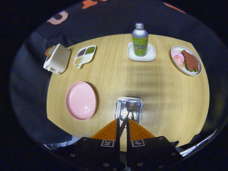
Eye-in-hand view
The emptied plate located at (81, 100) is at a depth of 36 cm.
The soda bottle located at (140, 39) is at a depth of 21 cm.
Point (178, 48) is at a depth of 26 cm.
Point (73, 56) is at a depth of 49 cm.
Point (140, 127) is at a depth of 10 cm.
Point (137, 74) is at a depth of 31 cm.
